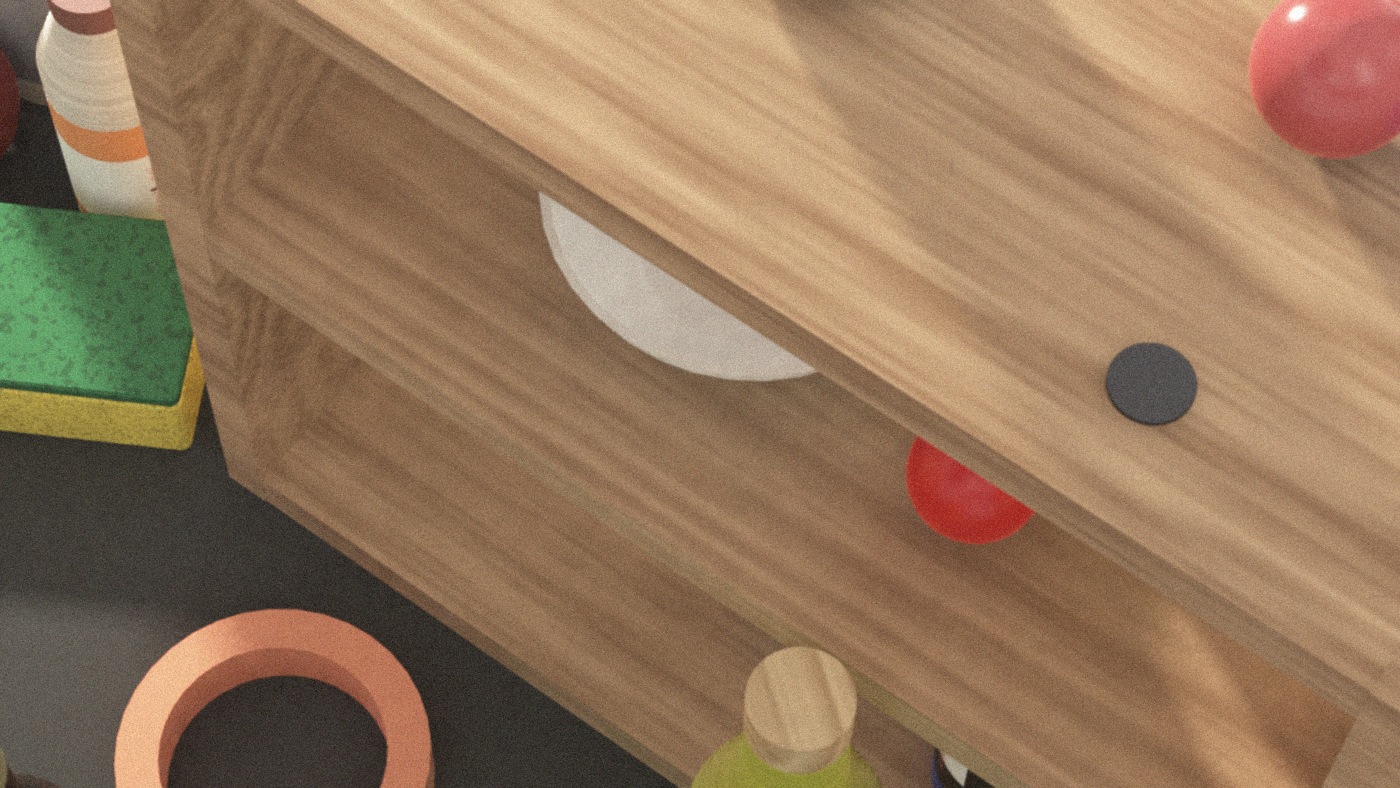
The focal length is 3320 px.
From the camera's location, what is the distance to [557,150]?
32.12 inches

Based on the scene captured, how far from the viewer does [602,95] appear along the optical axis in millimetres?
823

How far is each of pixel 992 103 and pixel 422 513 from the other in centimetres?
38.4

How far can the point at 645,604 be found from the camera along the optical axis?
113.5cm

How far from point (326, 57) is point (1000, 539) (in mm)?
253

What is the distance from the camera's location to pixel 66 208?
1.223m

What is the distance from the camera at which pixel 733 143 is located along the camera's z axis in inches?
32.19

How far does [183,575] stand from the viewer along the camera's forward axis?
3.793 feet

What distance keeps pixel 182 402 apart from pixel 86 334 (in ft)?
0.134

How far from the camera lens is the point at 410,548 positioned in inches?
45.02

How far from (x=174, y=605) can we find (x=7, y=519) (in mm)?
69

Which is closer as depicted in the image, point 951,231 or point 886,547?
point 951,231

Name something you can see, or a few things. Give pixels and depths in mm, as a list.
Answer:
- ball (1329, 75): 784 mm

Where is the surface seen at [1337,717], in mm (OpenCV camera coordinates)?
(179, 91, 935)

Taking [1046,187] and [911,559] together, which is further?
[911,559]

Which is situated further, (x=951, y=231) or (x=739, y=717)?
(x=739, y=717)

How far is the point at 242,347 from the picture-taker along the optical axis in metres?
1.076

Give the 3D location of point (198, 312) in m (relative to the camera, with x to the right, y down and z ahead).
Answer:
(-0.160, -0.026, 1.061)
